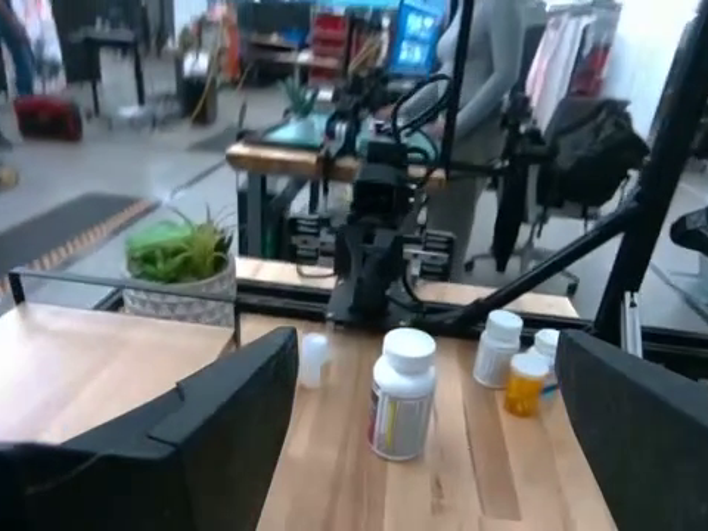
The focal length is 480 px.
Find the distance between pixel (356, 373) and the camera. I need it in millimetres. About 637 millimetres from the camera.
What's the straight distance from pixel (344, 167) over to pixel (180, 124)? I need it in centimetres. Best guess: 437.3 centimetres.
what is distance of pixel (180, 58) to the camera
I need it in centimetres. It's about 517.6 centimetres away.
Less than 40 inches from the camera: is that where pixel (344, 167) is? No
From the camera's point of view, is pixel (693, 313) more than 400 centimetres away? No
